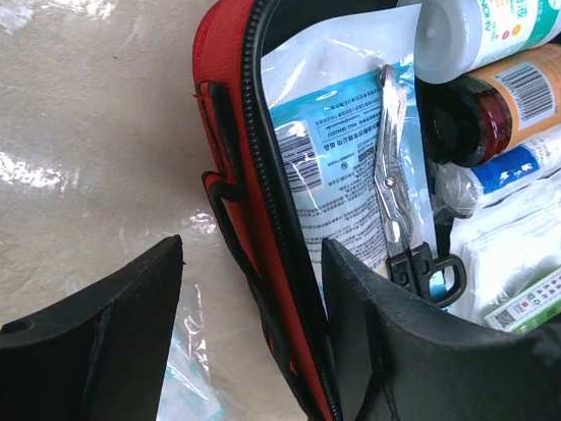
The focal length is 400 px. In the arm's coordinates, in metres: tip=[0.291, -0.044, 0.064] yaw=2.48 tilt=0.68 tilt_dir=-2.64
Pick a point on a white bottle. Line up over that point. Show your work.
White bottle: at (495, 8)
Spot straight below the gripper: (250, 245)
Offset right in the image: about 0.102 m
Offset up in the image: about 0.088 m
Image right, in the arm's axes = (cos(yaw), sin(yaw)) = (cos(2.48), sin(2.48)) = (-0.789, 0.614)
Image up, in the arm's axes = (-sin(yaw), cos(yaw)) = (-0.614, -0.789)
Move = offset right * image right + offset up * image up = 0.102 * (-0.789, 0.614) + 0.088 * (-0.614, -0.789) = (-0.135, -0.007) m
New position = tip + move = (0.291, -0.044) + (-0.135, -0.007) = (0.156, -0.051) m
Distance to move = sqrt((-0.135)^2 + (-0.007)^2) = 0.135 m
Lined up before moving (within 0.02 m)? 0.135 >= 0.02, so no
